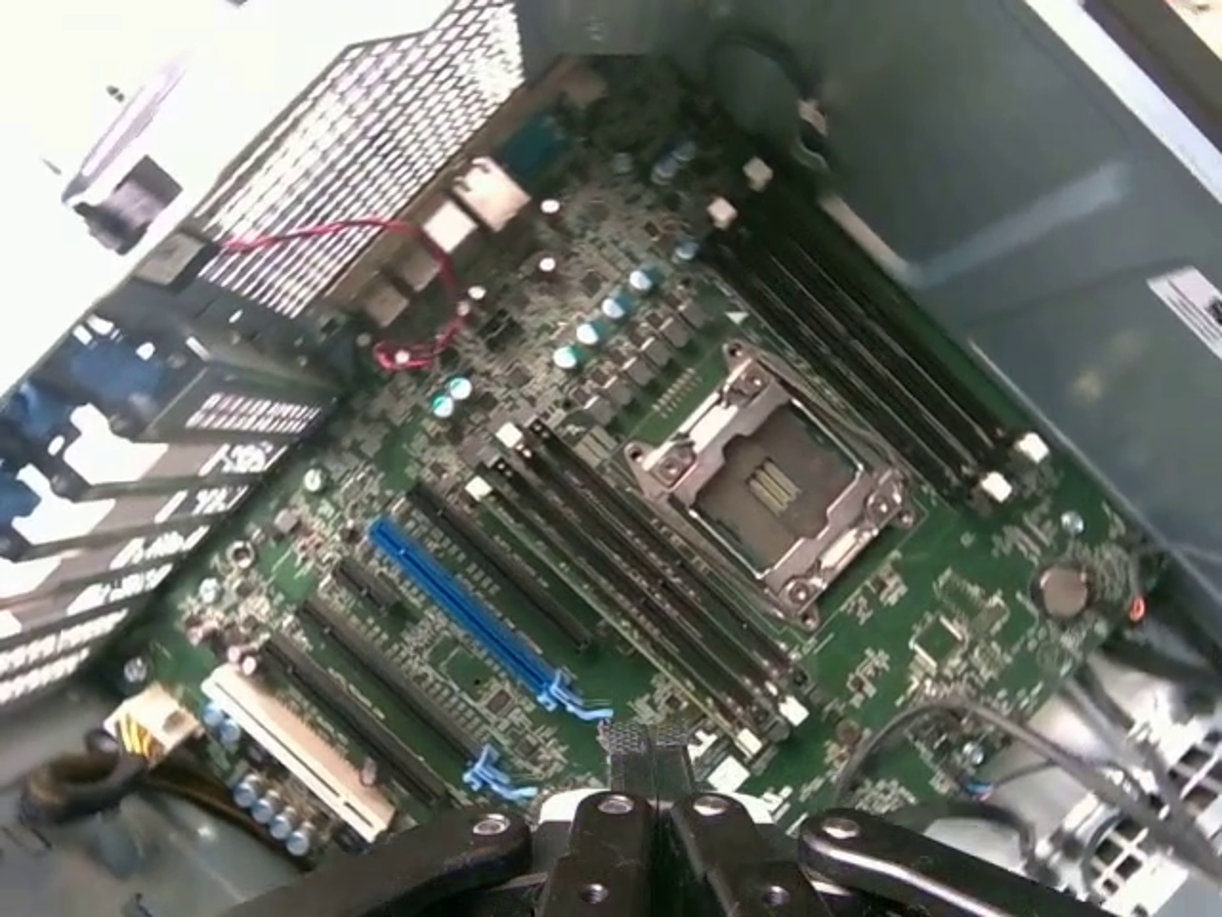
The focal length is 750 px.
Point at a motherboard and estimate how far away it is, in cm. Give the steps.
Position in the image: (697, 486)
Edge pixels: (341, 844), (901, 293)
Size in pixels = √((901 − 341)² + (844 − 293)²) = 786 px
True size ≈ 30.6 cm
Distance = focal length × true size / size in pixels = 750 × 30.6 / 786 = 29.2 cm
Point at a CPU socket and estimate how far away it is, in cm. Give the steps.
Position in the image: (778, 478)
Edge pixels: (695, 409), (858, 553)
Size in pixels = √((858 − 695)² + (553 − 409)²) = 217 px
True size ≈ 8.5 cm
Distance = focal length × true size / size in pixels = 750 × 8.5 / 217 = 29.4 cm
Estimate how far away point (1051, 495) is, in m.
0.301
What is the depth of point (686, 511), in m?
0.292
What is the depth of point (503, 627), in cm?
29.1
